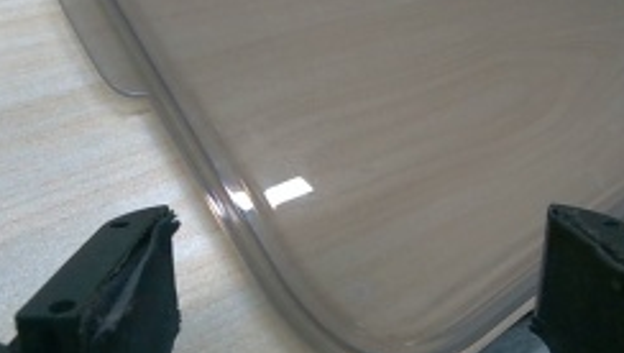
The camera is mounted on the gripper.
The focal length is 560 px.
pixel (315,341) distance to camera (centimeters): 13.2
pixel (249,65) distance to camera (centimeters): 16.7
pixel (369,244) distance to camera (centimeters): 15.2
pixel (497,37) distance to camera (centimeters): 22.6
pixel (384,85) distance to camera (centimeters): 18.5
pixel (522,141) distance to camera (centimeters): 19.9
